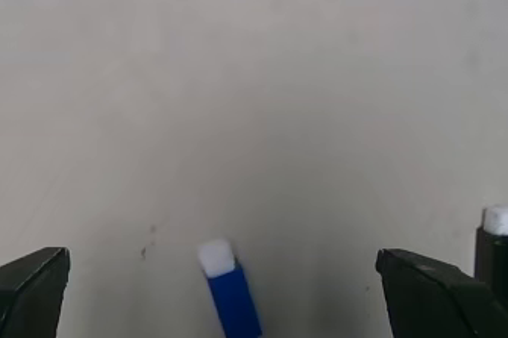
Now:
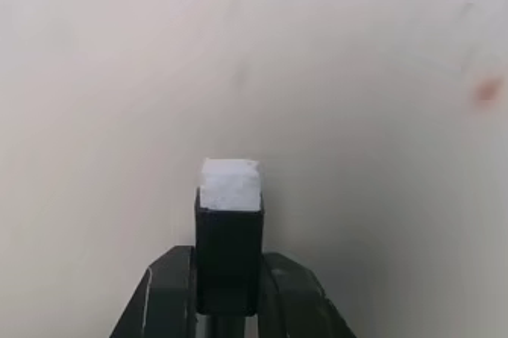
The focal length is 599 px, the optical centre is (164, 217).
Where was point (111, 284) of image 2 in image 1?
[379, 226]
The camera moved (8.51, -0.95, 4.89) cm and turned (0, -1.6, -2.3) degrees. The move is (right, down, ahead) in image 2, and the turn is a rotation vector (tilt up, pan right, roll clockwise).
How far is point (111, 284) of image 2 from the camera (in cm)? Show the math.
Same point in image 1: (379, 226)
Lens distortion: small
Without the rotation = (379, 226) rotated by (0, 1.6, 2.3) degrees = (398, 235)
Disparity in x = 398 − 111 = 287 px
Pixels from centre = 398 − 164 = 234 px
Depth = (focal length × move right − pixels from centre × move ahead) ÷ disparity = (599 × 8.51 − 234 × 4.89) ÷ 287 = (5097.49 − 1144.26) ÷ 287 = 3953.23 ÷ 287 = 13.8 cm
